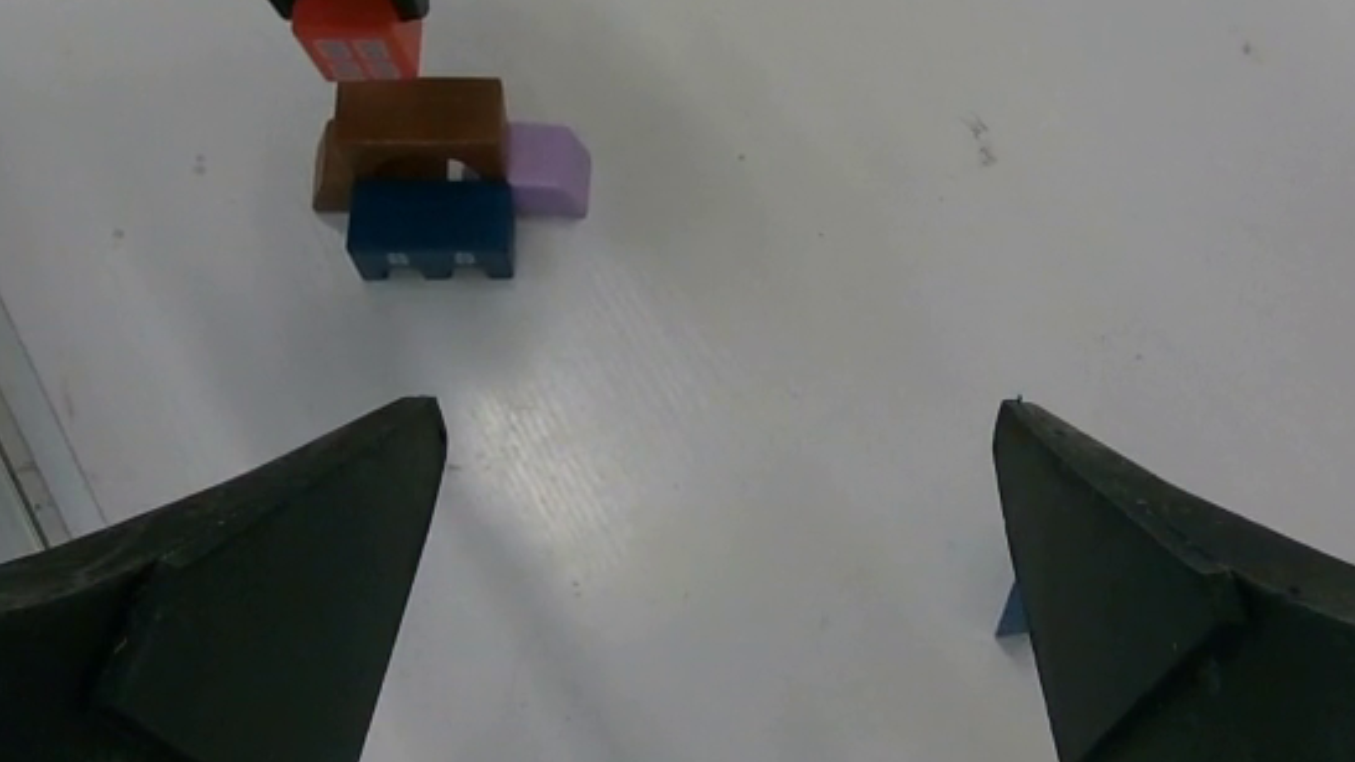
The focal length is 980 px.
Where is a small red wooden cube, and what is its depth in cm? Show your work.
Location: (353, 18)
Edges: (294, 14), (395, 14)
Size in the image = 395 - 294 = 101 px
Actual size ≈ 2.9 cm
Distance = focal length * actual size / size in the image = 980 * 2.9 / 101 = 28.1 cm
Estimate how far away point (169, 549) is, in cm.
8.6
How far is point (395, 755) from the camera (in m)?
0.326
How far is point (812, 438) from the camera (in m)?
0.389
